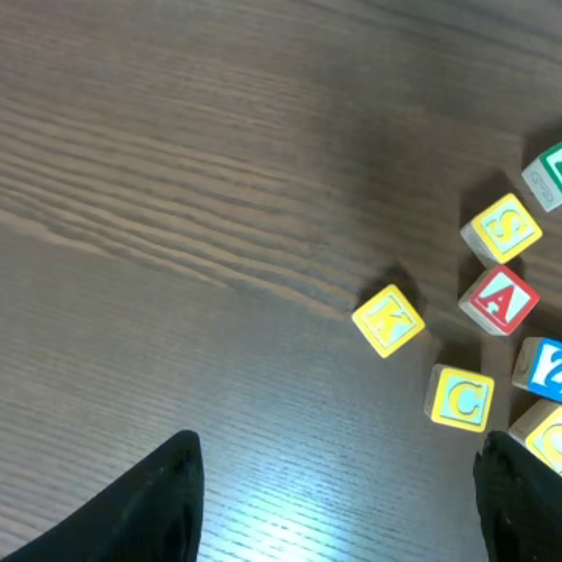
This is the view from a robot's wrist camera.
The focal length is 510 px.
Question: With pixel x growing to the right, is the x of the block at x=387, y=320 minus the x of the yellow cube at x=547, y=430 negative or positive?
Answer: negative

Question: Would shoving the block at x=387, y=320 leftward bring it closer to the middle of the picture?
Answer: yes

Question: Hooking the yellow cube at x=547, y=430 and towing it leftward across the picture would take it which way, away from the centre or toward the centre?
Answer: toward the centre

